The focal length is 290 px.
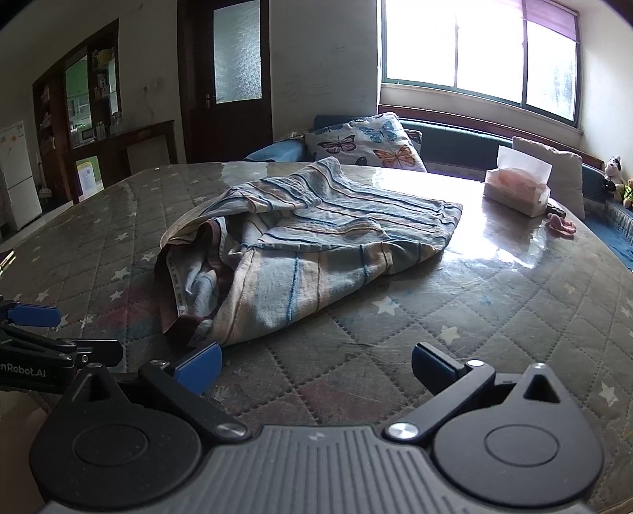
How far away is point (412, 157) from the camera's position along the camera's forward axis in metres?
1.523

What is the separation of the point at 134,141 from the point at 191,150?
583 mm

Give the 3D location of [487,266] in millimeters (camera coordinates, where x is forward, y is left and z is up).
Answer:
(325, -216, 9)

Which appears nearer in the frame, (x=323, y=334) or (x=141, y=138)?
(x=323, y=334)

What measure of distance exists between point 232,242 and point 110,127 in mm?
2826

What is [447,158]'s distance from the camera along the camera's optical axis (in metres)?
1.688

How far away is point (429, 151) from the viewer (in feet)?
5.576

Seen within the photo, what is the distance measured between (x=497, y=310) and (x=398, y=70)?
2.721m

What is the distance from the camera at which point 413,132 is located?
64.23 inches

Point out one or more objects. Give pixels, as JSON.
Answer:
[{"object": "white fridge", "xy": [18, 174]}]

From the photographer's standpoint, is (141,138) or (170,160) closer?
(141,138)

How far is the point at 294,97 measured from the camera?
73.71 inches

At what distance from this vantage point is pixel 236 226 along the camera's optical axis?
0.328 m

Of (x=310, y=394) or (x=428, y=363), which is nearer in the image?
(x=428, y=363)

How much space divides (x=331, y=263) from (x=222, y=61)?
2.759m

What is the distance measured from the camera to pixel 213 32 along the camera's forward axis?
6.068 feet

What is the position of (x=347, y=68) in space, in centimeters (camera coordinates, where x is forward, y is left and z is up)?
(167.5, -21.6, 142.8)

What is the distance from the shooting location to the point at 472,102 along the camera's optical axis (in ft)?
6.482
